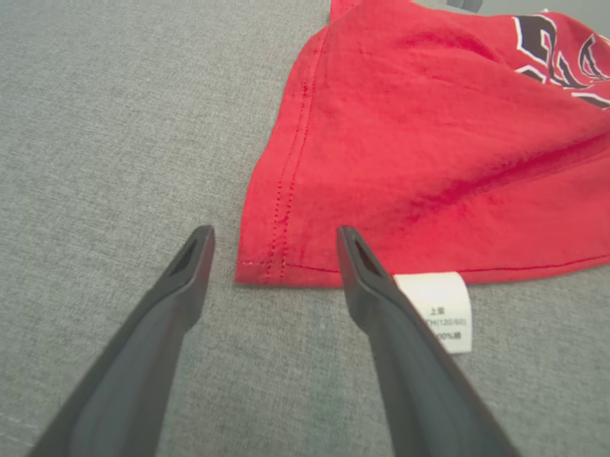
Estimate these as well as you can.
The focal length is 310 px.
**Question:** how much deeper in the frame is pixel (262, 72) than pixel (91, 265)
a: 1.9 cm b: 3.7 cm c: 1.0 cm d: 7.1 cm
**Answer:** d

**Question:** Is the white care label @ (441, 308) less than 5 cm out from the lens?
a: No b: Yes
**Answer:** a

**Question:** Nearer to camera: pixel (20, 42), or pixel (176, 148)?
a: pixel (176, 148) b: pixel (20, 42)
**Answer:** a

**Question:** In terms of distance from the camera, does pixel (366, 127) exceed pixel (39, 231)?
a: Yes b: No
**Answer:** a

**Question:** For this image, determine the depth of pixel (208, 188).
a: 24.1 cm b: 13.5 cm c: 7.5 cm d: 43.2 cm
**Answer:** b

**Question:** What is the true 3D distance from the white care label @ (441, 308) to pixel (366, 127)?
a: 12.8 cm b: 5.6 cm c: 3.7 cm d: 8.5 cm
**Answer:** d

